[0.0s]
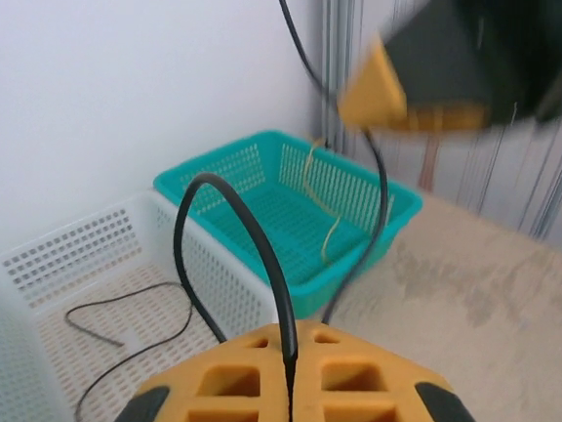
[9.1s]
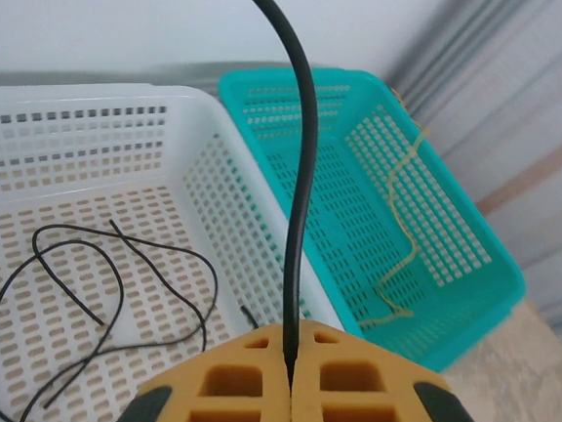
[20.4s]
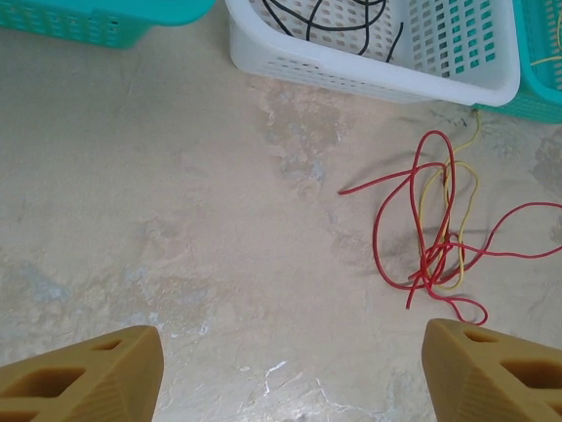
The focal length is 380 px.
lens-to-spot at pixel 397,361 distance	35.5 cm
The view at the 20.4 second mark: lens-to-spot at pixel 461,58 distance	35.4 cm
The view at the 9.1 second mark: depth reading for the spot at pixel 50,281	32.3 cm
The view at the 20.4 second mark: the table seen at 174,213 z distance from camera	28.4 cm
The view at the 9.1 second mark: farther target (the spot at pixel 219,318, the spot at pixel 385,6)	The spot at pixel 385,6
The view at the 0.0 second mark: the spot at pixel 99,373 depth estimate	45.3 cm
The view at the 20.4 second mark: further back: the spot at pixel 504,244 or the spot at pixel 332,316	The spot at pixel 504,244
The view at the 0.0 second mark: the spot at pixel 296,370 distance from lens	6.9 cm
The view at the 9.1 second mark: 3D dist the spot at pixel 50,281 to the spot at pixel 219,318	14.9 cm
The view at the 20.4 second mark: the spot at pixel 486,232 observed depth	43.1 cm
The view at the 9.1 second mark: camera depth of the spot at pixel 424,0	60.6 cm
